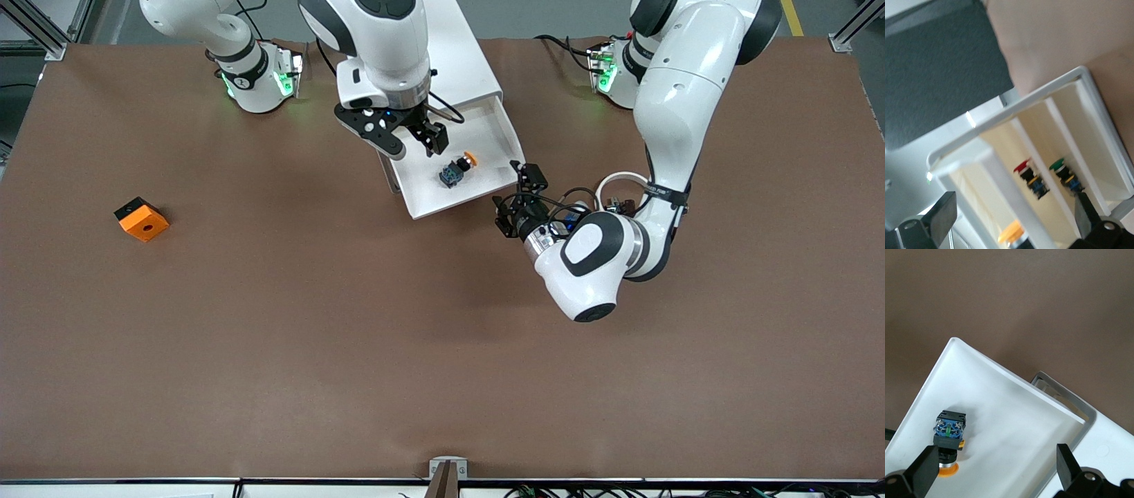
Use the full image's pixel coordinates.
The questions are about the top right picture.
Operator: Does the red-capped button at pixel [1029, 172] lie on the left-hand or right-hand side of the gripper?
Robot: right
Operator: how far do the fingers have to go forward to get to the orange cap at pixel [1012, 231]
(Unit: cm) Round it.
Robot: About 5 cm, forward only.
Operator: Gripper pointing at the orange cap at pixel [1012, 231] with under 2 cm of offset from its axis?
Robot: No
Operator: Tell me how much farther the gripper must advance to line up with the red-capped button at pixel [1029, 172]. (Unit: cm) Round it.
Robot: Estimated 24 cm.
